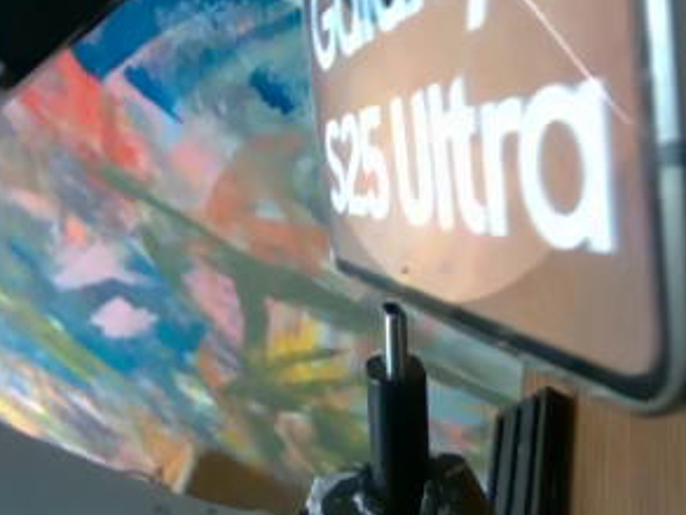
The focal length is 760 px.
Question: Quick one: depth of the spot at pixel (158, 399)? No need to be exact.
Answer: 60 in.

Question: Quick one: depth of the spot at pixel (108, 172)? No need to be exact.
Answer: 42 in.

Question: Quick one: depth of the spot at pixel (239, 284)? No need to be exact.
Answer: 46 in.

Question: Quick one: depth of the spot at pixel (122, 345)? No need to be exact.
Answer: 56 in.

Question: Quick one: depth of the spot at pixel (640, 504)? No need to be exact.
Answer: 16 in.

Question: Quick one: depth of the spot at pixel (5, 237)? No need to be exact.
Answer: 49 in.

